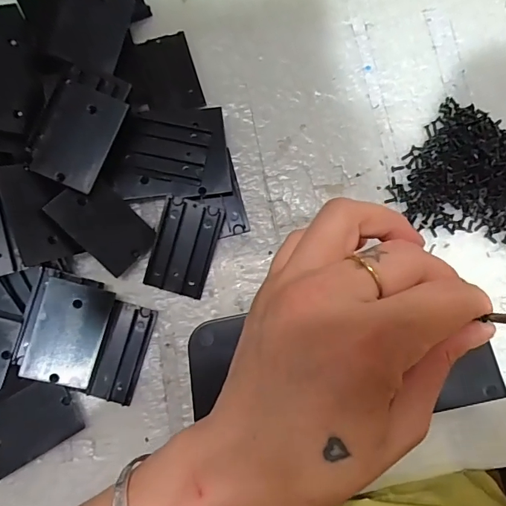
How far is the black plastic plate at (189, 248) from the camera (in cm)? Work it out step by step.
Opposite edges: (198, 202), (170, 292)
Real span ~ 5.6 cm
Apparent span = sqrt((198 - 170)**2 + (292 - 202)**2) = 94 px
Focal length ~ 430 px
Distance from the camera = focal length * real span / apparent span = 430 * 5.6 / 94 = 25.6 cm
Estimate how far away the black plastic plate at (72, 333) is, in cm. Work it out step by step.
Opposite edges: (79, 283), (48, 382)
Real span ~ 5.8 cm
Apparent span = sqrt((79 - 48)**2 + (382 - 283)**2) = 104 px
Distance from the camera = focal length * real span / apparent span = 430 * 5.8 / 104 = 24.0 cm
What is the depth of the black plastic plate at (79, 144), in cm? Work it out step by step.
Opposite edges: (95, 88), (53, 180)
Real span ~ 5.6 cm
Apparent span = sqrt((95 - 53)**2 + (180 - 88)**2) = 101 px
Distance from the camera = focal length * real span / apparent span = 430 * 5.6 / 101 = 23.8 cm
